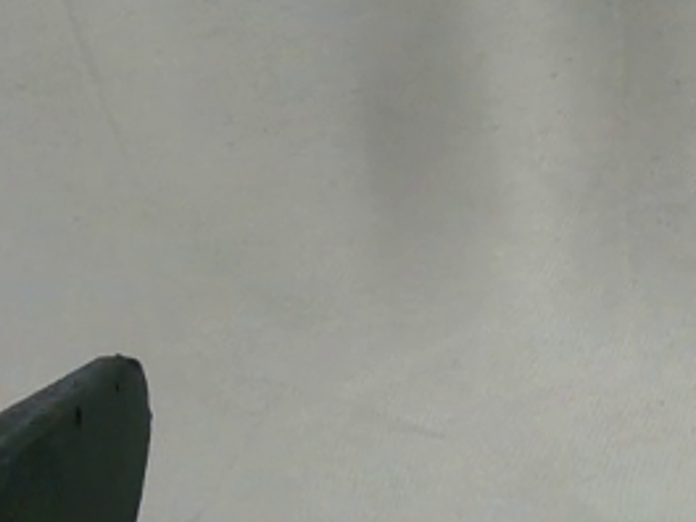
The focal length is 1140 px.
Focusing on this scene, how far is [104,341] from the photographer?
0.271 meters

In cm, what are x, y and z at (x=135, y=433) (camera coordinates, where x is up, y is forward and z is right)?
(-2.2, 15.0, -2.6)

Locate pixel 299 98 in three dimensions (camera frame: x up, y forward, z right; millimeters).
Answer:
(33, 231, -9)

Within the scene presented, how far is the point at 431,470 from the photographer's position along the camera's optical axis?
25.4 centimetres

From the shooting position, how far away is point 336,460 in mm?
261

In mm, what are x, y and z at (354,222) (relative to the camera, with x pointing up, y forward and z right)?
(8, 237, 2)

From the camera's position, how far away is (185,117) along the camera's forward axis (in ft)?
0.793

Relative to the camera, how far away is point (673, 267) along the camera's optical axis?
0.216 m

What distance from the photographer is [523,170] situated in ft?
0.721

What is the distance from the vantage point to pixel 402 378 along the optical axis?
247 millimetres

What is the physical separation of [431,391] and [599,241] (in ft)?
0.170

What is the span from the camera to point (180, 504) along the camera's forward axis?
0.282 m

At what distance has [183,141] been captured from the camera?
0.801 feet
